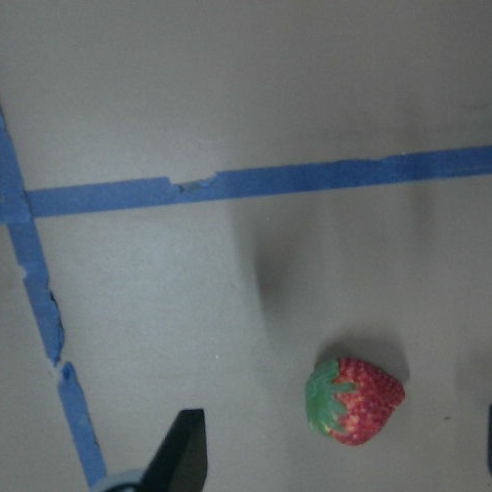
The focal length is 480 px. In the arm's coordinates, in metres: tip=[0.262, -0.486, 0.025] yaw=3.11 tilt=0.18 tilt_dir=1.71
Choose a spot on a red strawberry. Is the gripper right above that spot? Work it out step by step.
Red strawberry: pixel (353, 397)
Where the gripper would land: (342, 407)
Offset right in the image ~ 0.004 m
Offset up in the image ~ 0.003 m
Image right, in the arm's axes = (cos(yaw), sin(yaw)) = (cos(3.11), sin(3.11)) = (-1.000, 0.032)
Image up, in the arm's axes = (-sin(yaw), cos(yaw)) = (-0.032, -1.000)
Move = offset right * image right + offset up * image up = 0.004 * (-1.000, 0.032) + 0.003 * (-0.032, -1.000) = (-0.004, -0.003) m
Target = tip + move = (0.262, -0.486) + (-0.004, -0.003) = (0.258, -0.489) m
Length of the move = sqrt((-0.004)**2 + (-0.003)**2) = 0.005 m
Lined up (within 0.02 m)? 0.005 < 0.02, so yes
